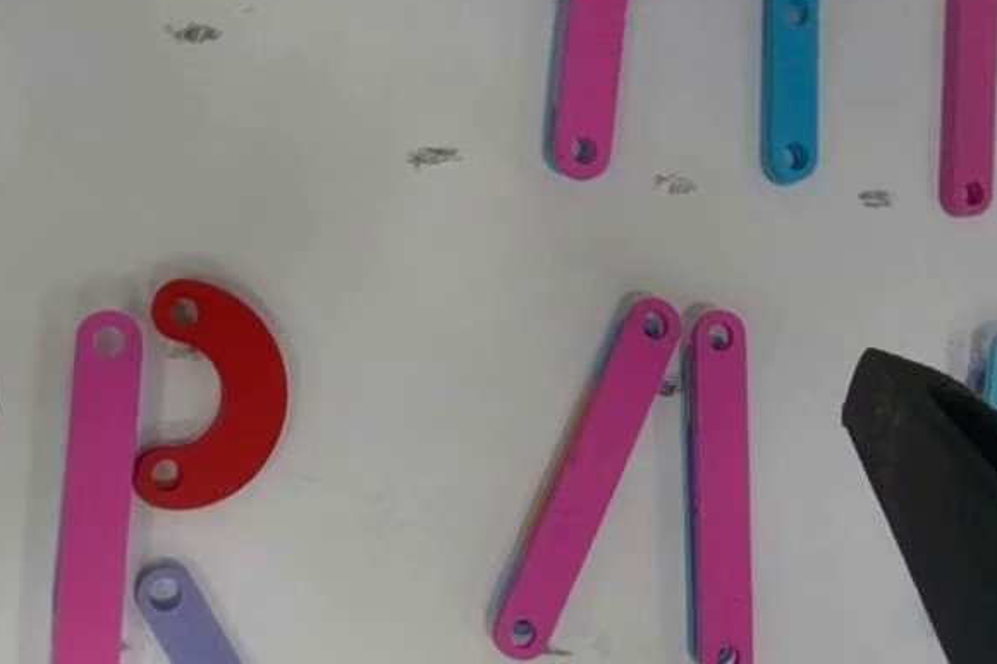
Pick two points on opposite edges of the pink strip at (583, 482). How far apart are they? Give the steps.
Physical size ≈ 13.1 cm
Opposite edges: (509, 656), (662, 301)
Size in the image = √((662 − 509)² + (656 − 301)²) = 387 px
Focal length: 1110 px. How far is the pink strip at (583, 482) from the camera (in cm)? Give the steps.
Distance = focal length × physical size / size in the image = 1110 × 13.1 / 387 = 37.6 cm
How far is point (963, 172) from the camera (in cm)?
40.9
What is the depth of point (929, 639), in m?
0.420
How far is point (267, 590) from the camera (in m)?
0.357
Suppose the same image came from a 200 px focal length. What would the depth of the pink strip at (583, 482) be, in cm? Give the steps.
Distance = focal length × physical size / size in the image = 200 × 13.1 / 387 = 6.8 cm
